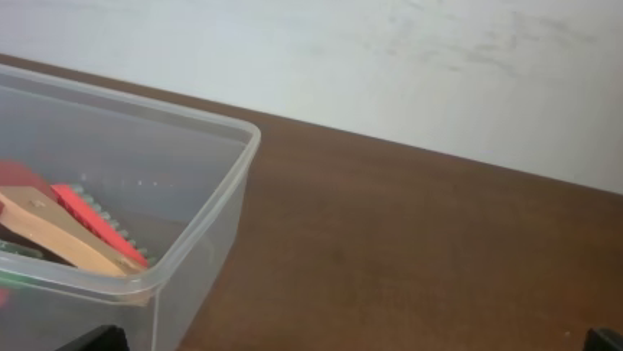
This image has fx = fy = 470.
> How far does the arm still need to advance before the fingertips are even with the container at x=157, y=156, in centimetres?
26.5cm
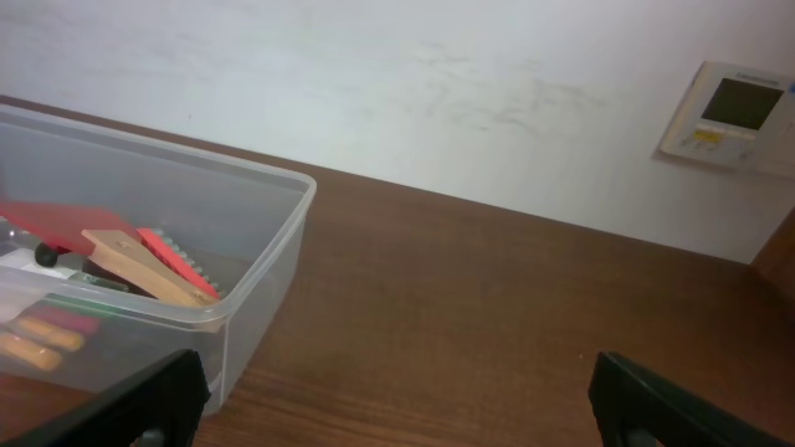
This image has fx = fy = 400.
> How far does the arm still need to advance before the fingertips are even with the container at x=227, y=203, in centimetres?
26.5cm
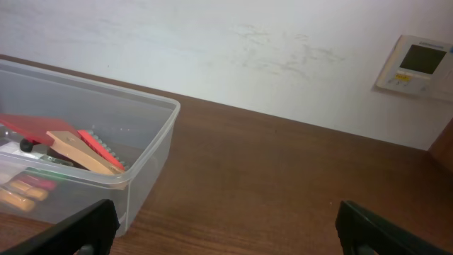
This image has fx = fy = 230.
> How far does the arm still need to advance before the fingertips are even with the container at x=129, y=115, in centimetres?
26.5cm
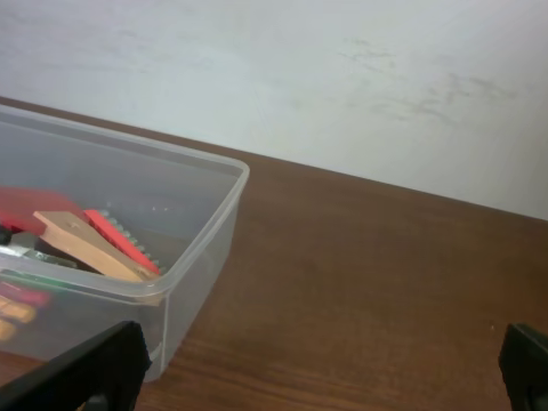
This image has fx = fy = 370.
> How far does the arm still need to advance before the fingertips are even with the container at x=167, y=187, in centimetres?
26.5cm
